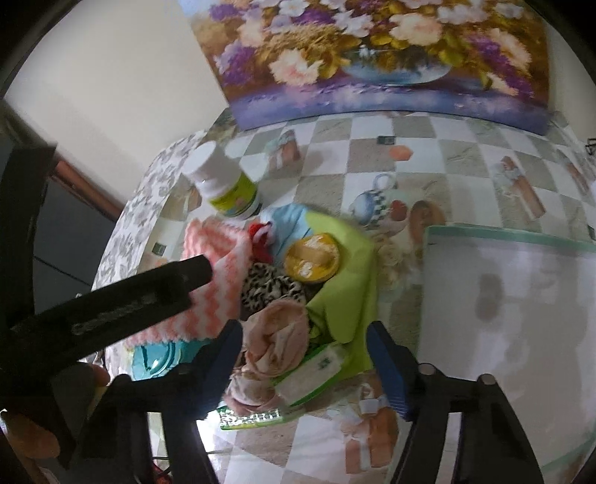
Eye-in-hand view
Input: What's the camera's distance to the pink cloth at [277, 335]?
Output: ~13.0 cm.
Input: What's the camera's distance to the spot at [410, 258]?
Output: ~20.2 cm.
Input: What's the camera's distance to the bench at [428, 164]?
Output: ~23.0 cm.
Input: What's the camera's distance to the spot at [265, 354]?
Output: ~13.3 cm.
Input: What's the camera's distance to the spot at [216, 401]?
Output: ~7.3 cm.
Input: What's the camera's distance to the spot at [228, 108]?
Output: ~43.2 cm.
Input: Find the distance between the spot at [276, 88] and the camera.
Output: ~31.1 cm.
